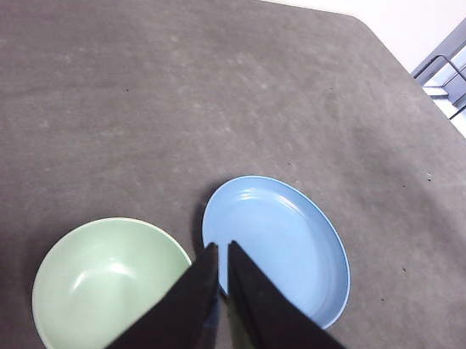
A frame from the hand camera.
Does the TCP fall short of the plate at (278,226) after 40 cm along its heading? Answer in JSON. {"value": false}
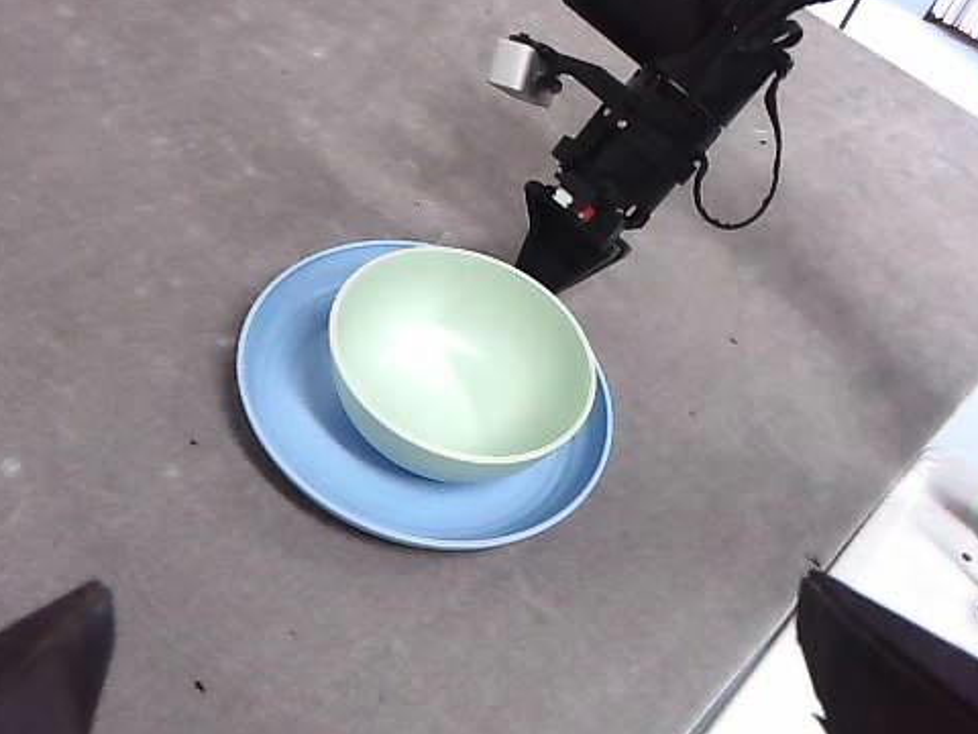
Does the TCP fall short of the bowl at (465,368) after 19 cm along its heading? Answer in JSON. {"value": true}
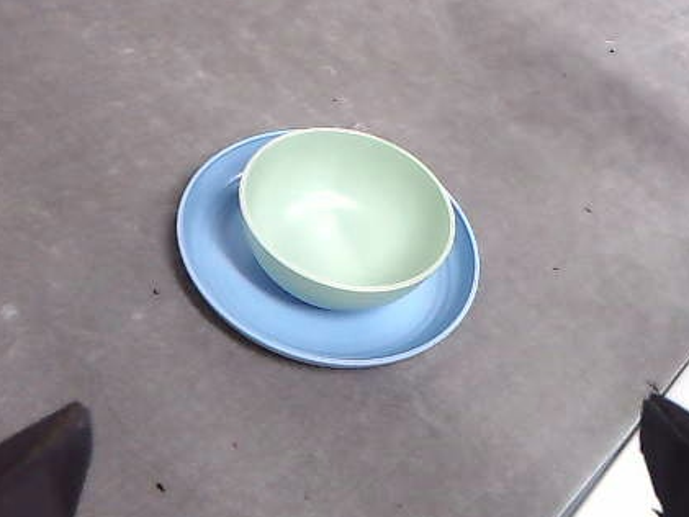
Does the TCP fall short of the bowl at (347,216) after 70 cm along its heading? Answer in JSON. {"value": false}
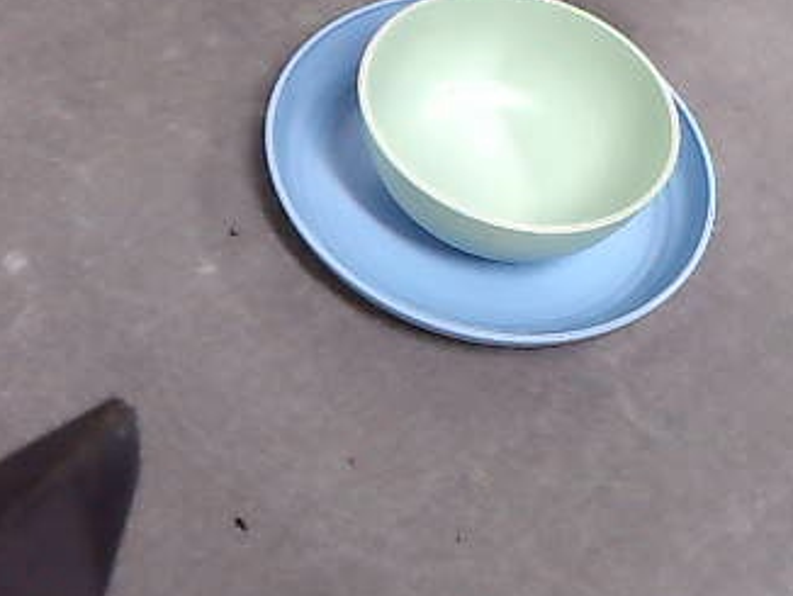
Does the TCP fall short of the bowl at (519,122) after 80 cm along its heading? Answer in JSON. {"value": false}
